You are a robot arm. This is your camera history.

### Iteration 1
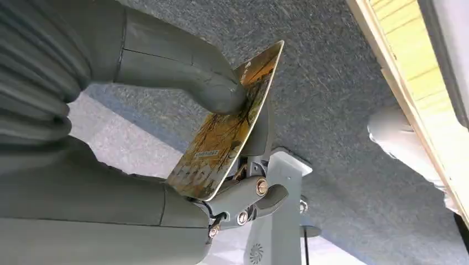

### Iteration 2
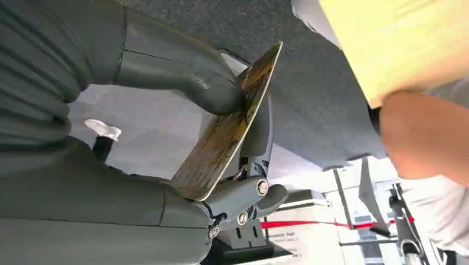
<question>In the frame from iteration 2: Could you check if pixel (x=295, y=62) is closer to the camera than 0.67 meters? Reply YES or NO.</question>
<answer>NO</answer>
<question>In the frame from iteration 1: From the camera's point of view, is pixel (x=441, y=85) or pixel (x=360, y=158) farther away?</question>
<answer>pixel (x=360, y=158)</answer>
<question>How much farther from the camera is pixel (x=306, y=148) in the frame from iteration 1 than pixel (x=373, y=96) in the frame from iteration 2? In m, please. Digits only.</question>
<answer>0.82</answer>
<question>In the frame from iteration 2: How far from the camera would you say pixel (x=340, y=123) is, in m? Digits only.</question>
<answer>2.04</answer>
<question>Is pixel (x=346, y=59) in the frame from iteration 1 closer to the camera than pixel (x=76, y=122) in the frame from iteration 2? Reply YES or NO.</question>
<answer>YES</answer>
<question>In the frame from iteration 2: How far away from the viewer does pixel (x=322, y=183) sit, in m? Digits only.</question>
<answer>3.87</answer>
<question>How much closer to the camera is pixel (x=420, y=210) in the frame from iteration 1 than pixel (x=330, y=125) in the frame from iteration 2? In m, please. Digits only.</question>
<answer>0.51</answer>
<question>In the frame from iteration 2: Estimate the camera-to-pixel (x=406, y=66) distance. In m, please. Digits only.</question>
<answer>0.35</answer>
